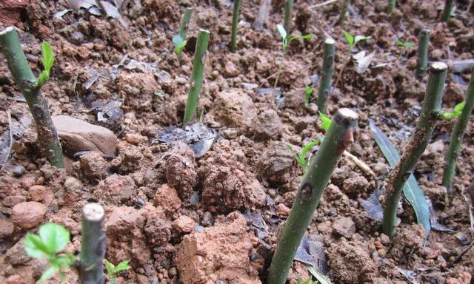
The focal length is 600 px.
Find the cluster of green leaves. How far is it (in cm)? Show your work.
Location: (50, 248)
Edge pixels: (41, 225), (63, 280)
Size in the image = √((63 - 41)² + (280 - 225)²) = 59 px
Real size ≈ 2.5 cm
Distance from the camera = focal length · real size / size in the image = 600 · 2.5 / 59 = 25.4 cm
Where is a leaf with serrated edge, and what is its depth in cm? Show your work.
Location: (410, 183)
Edge pixels: (370, 119), (429, 230)
Size in the image = √((429 - 370)² + (230 - 119)²) = 126 px
Real size ≈ 9.0 cm
Distance from the camera = focal length · real size / size in the image = 600 · 9.0 / 126 = 42.9 cm
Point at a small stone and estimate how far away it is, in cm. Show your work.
Location: (28, 214)
Edge pixels: (12, 217), (47, 210)
Size in the image = √((47 - 12)² + (217 - 210)²) = 36 px
Real size ≈ 2.0 cm
Distance from the camera = focal length · real size / size in the image = 600 · 2.0 / 36 = 33.3 cm
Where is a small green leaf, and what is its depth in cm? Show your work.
Location: (54, 237)
Edge pixels: (41, 225), (65, 246)
Size in the image = √((65 - 41)² + (246 - 225)²) = 32 px
Real size ≈ 1.4 cm
Distance from the camera = focal length · real size / size in the image = 600 · 1.4 / 32 = 26.2 cm
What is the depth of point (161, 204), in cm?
36.5
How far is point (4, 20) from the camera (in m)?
0.44
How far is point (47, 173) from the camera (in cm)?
36.8
